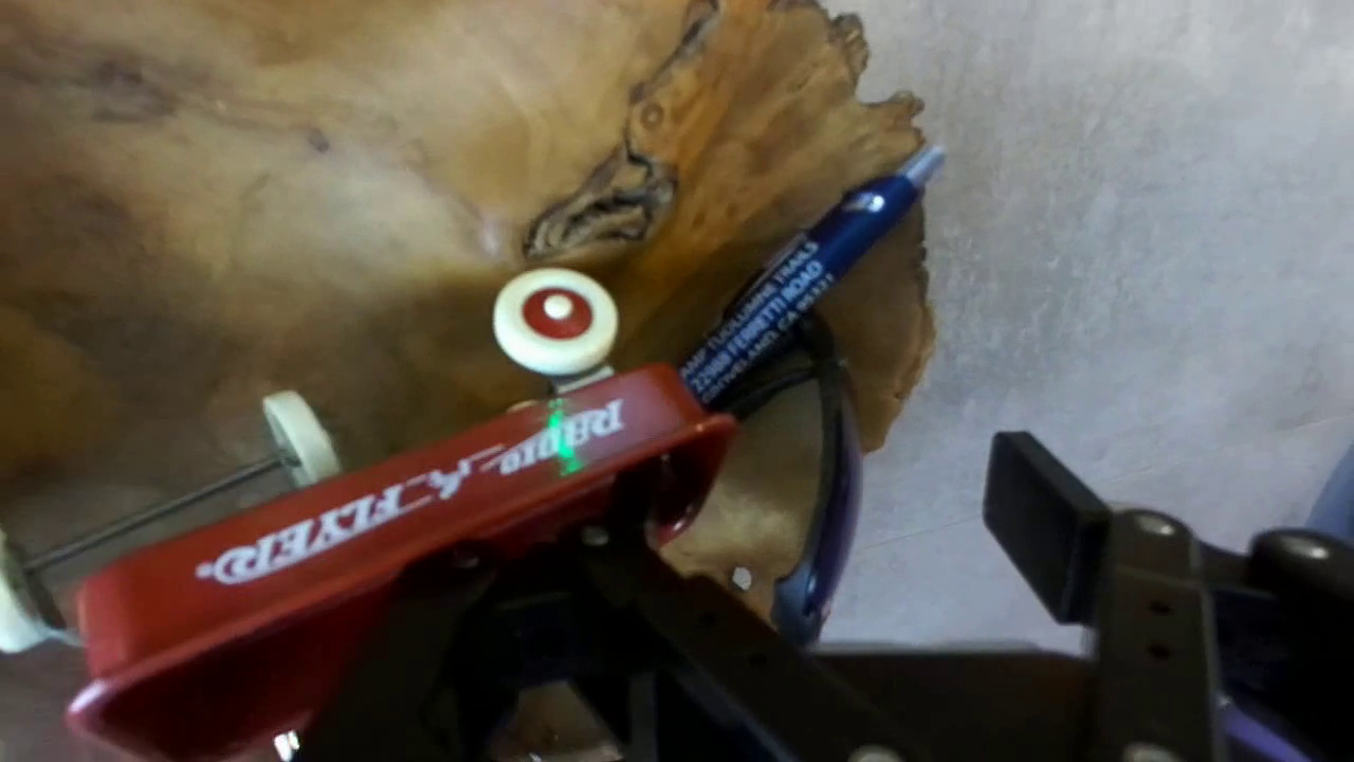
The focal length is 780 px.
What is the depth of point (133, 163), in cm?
12.8
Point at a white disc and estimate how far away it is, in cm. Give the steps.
Location: (566, 352)
Edges: (493, 322), (618, 322)
Apparent size = 618 - 493 = 125 px
Real size ~ 2.1 cm
Distance from the camera = focal length * real size / apparent size = 780 * 2.1 / 125 = 13.1 cm
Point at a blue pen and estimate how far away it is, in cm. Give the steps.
Location: (829, 247)
Edges: (790, 243), (832, 285)
Apparent size = sqrt((832 - 790)**2 + (285 - 243)**2) = 59 px
Real size ~ 1.2 cm
Distance from the camera = focal length * real size / apparent size = 780 * 1.2 / 59 = 15.9 cm
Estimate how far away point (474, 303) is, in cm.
15.1
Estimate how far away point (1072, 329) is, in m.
0.303
